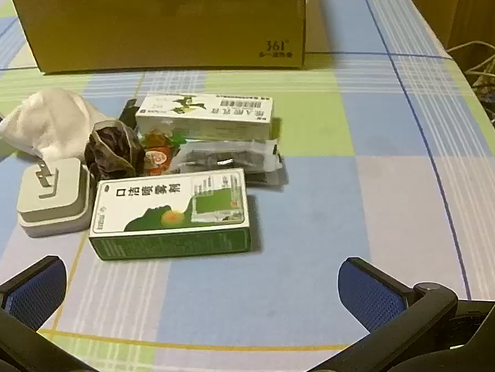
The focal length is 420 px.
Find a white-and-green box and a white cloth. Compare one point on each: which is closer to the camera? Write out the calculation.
White-and-green box: pixel (162, 216), depth ~ 29.8 cm
White cloth: pixel (50, 125), depth ~ 37.6 cm
Comparison: 29.8 < 37.6
Closer to the camera: white-and-green box
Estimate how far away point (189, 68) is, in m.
0.487
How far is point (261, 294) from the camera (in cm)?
28.0
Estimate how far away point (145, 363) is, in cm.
25.0
